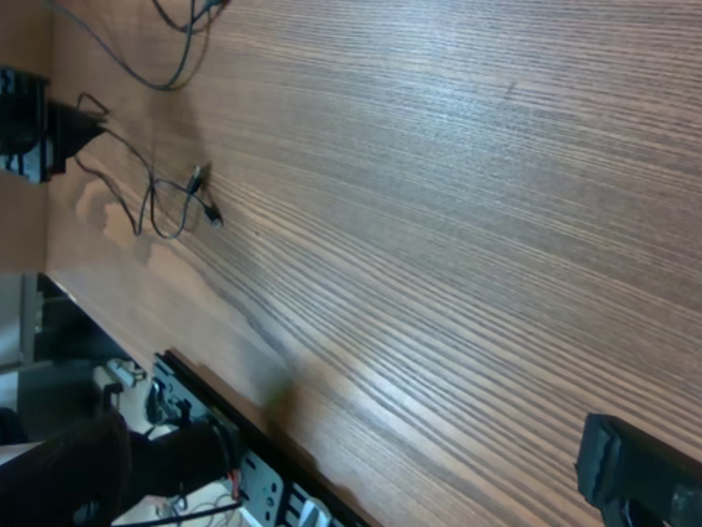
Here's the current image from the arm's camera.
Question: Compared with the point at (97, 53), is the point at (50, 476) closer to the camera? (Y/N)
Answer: Y

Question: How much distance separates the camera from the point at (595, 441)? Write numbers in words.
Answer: Nine centimetres

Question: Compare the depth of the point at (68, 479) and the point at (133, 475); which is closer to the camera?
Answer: The point at (68, 479)

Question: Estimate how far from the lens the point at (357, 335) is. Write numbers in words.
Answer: Thirty-nine centimetres

